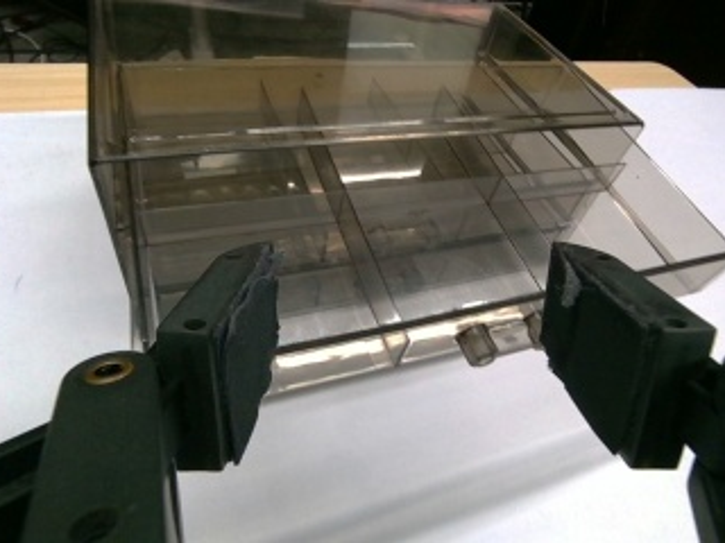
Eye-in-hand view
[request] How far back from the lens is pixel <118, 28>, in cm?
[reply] 23.4
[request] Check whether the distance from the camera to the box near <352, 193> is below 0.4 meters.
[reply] Yes
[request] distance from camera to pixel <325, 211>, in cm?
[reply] 20.1
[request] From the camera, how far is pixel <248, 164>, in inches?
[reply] 6.8
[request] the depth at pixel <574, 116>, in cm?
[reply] 22.1
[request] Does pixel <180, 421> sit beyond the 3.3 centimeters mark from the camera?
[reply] Yes
